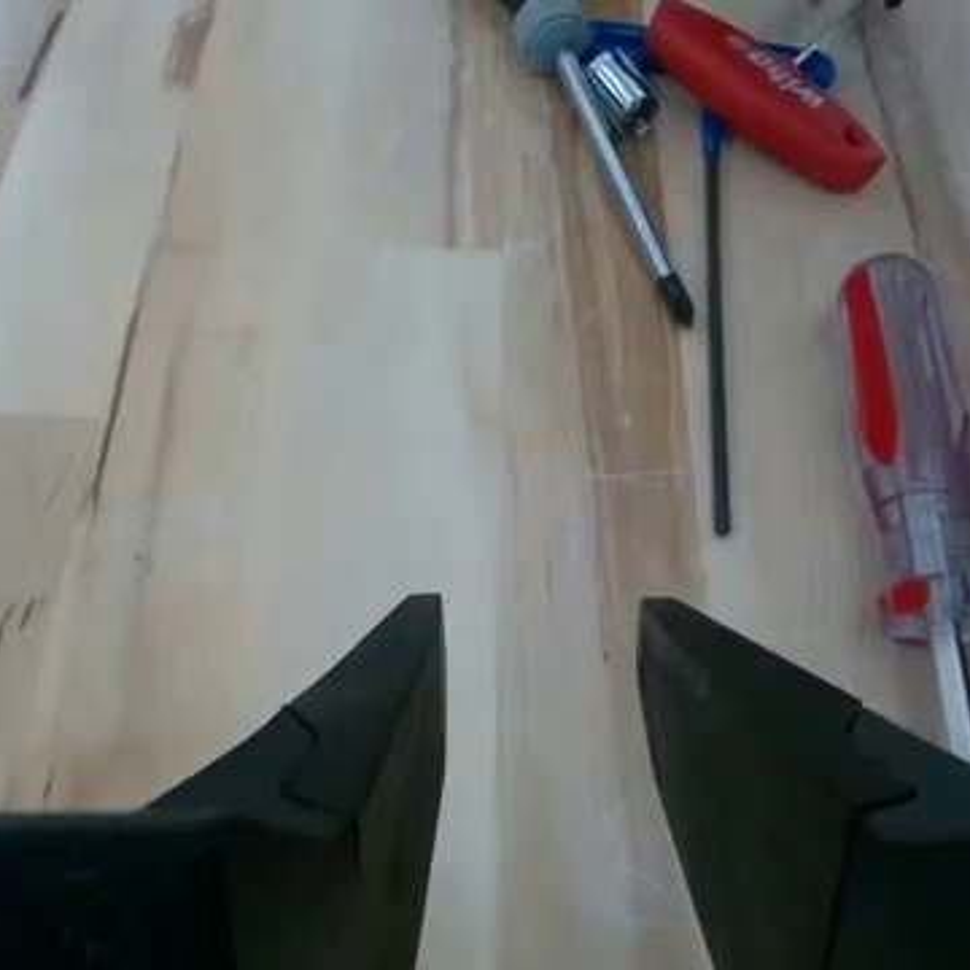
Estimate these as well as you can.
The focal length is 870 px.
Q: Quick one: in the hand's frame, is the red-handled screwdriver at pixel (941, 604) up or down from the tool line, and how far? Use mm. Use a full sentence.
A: The up/down move of the end effector in its own frame that lines it up with the red-handled screwdriver at pixel (941, 604) is 23 millimetres down.
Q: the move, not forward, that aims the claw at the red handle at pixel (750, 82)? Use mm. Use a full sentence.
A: Centering the claw on the red handle at pixel (750, 82) means moving it 70 millimetres right and 78 millimetres up.
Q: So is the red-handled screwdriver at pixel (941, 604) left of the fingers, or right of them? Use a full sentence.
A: In the photo, the red-handled screwdriver at pixel (941, 604) is found to the right of the gripper.
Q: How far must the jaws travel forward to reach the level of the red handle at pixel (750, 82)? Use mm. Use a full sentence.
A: The fingertips would draw even with the red handle at pixel (750, 82) after a forward move of 173 millimetres.
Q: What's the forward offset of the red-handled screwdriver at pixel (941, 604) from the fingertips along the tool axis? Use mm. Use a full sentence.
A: To be level with the red-handled screwdriver at pixel (941, 604), the gripper must still advance 53 millimetres.
